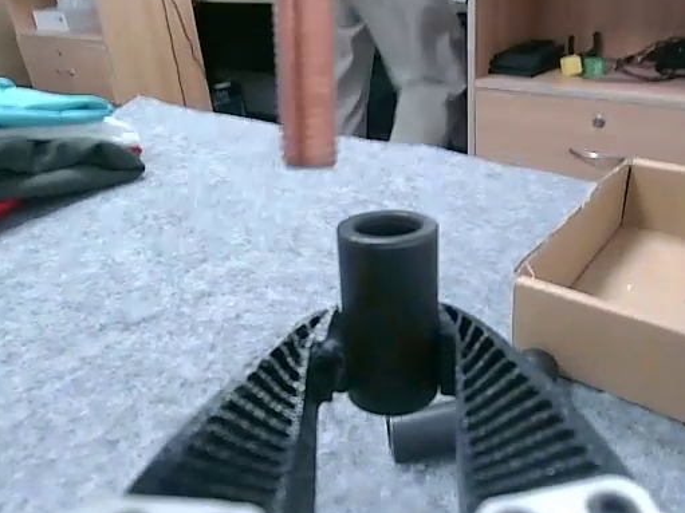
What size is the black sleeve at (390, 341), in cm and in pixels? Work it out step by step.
Real size ~ 4.1 cm
Opposite edges: (387, 210), (393, 415)
Apparent size = sqrt((393 - 387)**2 + (415 - 210)**2) = 205 px
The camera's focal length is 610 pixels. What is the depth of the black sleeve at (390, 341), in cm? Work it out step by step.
Distance from the camera = focal length * real size / apparent size = 610 * 4.1 / 205 = 12.2 cm
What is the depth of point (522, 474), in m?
0.09
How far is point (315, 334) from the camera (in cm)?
11.9
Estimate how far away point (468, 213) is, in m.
0.37
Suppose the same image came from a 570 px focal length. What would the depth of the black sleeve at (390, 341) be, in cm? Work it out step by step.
Distance from the camera = focal length * real size / apparent size = 570 * 4.1 / 205 = 11.4 cm
